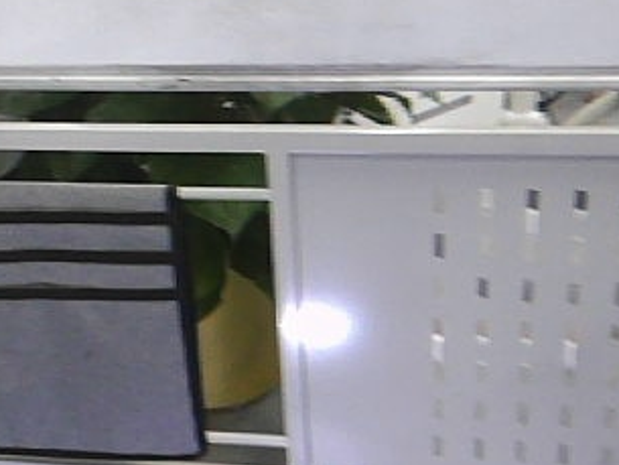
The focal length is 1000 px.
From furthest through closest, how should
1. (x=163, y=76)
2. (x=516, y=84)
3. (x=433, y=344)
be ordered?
(x=433, y=344) → (x=163, y=76) → (x=516, y=84)

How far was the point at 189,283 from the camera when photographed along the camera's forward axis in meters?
0.901

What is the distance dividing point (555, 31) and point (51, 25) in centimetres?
41.2

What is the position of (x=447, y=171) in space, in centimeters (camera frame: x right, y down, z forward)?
(11.6, -5.1, 84.9)

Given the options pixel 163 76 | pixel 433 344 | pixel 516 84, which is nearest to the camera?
pixel 516 84

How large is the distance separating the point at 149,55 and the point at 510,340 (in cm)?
40.1

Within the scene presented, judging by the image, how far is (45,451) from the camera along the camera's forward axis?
1026 mm

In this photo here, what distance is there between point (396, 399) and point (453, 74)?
31.5cm

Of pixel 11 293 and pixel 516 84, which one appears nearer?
pixel 516 84

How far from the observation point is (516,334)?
89.6 cm

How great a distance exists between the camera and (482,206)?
85.6 cm

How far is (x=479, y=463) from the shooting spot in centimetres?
95.4

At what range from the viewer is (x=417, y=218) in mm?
870

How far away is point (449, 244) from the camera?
0.874m

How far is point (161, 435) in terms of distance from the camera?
99.2 cm

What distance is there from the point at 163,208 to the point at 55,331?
0.583 feet

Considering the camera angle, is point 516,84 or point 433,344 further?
point 433,344

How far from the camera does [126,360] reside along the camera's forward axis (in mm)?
964

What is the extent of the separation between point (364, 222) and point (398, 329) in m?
0.110

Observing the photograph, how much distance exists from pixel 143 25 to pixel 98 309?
10.69 inches

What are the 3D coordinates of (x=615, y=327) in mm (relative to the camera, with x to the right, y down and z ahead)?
(268, 84, 877)

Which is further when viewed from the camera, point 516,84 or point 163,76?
point 163,76

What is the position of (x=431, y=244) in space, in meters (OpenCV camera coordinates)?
(0.106, 0.011, 0.877)
